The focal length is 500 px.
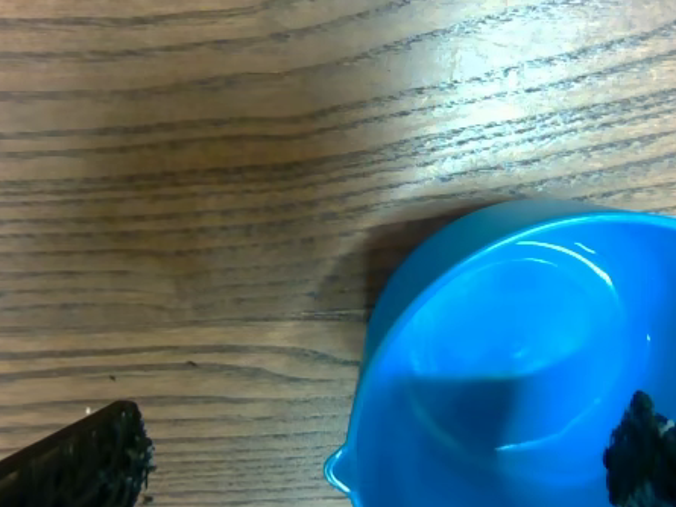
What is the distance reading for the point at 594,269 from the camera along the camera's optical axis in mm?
118

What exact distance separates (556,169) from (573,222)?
5.1 cm

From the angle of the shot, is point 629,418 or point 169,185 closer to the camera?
point 629,418

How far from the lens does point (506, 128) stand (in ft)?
0.383

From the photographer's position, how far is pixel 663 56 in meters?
0.110

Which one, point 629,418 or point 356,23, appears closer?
point 629,418

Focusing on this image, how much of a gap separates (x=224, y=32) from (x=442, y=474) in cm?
11.9

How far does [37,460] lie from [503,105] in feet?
0.370

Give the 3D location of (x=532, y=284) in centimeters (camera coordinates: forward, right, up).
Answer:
(12.2, 5.0, -0.8)

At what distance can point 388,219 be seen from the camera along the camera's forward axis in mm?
124

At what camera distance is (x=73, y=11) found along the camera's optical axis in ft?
0.387

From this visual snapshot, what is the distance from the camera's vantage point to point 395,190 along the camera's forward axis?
0.122m

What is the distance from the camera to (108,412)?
0.090m

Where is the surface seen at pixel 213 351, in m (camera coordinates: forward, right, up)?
(0.135, -0.033, -0.026)

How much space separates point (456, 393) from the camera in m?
0.131

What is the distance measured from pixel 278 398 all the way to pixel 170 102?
81 mm

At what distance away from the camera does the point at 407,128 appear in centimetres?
11.8

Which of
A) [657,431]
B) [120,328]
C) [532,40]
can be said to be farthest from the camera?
[120,328]

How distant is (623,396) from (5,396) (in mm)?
166

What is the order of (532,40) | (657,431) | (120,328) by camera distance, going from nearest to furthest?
(657,431) → (532,40) → (120,328)

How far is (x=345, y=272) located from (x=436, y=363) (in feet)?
0.112

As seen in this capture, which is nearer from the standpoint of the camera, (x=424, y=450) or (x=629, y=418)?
(x=629, y=418)

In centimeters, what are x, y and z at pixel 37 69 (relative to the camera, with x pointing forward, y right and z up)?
(12.2, -6.9, 4.3)
